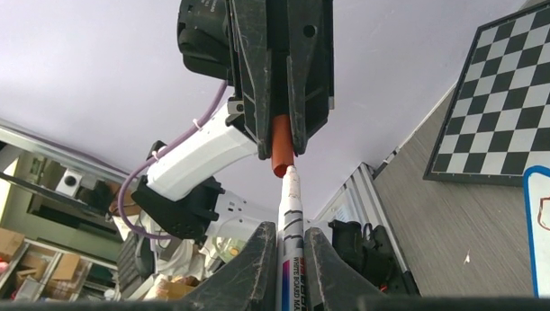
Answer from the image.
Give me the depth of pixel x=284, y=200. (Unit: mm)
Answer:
Approximately 161 millimeters.
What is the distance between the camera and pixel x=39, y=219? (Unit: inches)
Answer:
157.2 inches, roughly.
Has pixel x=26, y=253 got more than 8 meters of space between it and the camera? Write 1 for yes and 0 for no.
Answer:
0
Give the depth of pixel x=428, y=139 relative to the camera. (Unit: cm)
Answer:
Depth: 75.4 centimeters.
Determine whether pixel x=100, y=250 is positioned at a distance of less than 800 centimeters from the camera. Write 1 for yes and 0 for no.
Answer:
1
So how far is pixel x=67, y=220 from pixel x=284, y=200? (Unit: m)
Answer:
Around 4.525 meters, point to point.
